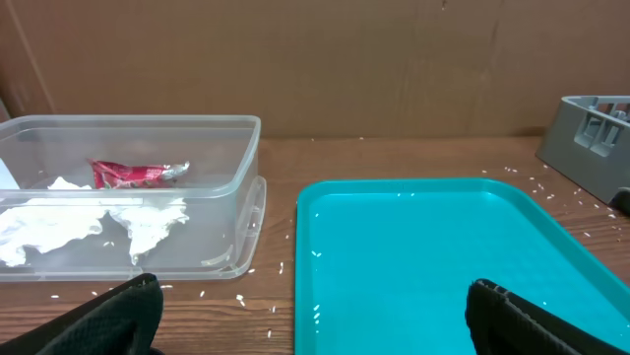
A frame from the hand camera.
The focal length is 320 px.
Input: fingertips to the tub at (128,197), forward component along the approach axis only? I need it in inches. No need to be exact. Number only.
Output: 6
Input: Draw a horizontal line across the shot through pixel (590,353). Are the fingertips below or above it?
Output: above
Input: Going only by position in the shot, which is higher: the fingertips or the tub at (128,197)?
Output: the tub at (128,197)
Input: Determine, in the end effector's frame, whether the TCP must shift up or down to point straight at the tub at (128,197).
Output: down
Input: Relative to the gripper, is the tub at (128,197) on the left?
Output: yep
